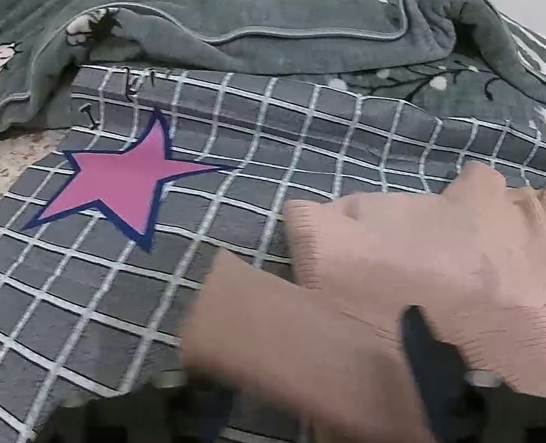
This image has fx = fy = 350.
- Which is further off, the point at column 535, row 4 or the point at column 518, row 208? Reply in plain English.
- In terms of distance to the camera, between the point at column 535, row 4 and the point at column 518, row 208 the larger belongs to the point at column 535, row 4.
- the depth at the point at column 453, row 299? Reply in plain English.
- From where the picture was taken, the point at column 453, row 299 is about 17.0 cm away.
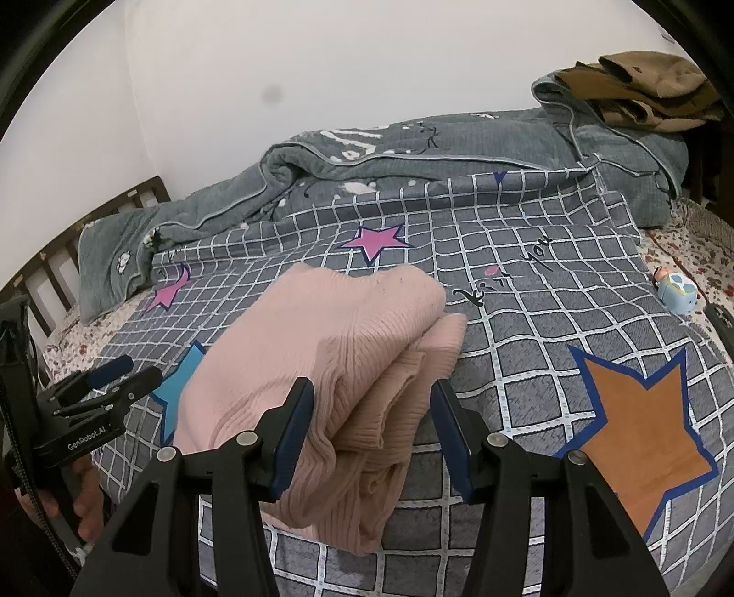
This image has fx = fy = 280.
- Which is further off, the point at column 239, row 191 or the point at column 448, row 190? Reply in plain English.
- In terms of distance to the camera, between the point at column 239, row 191 and the point at column 448, row 190 the larger belongs to the point at column 239, row 191.
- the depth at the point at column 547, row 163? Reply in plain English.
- From where the picture was taken, the point at column 547, row 163 is about 38.9 cm away.
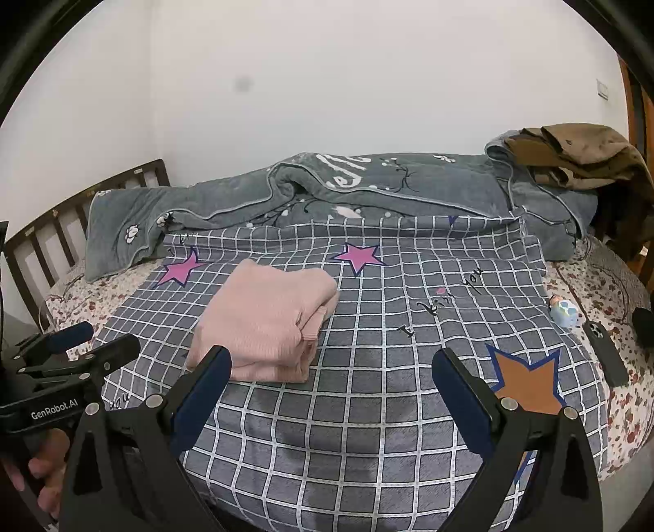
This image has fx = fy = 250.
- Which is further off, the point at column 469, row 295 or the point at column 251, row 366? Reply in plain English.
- In terms of distance to the camera, between the point at column 469, row 295 and the point at column 251, row 366 the larger belongs to the point at column 469, row 295.
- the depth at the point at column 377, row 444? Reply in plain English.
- From where the picture was taken, the point at column 377, row 444 is about 23.6 cm away.
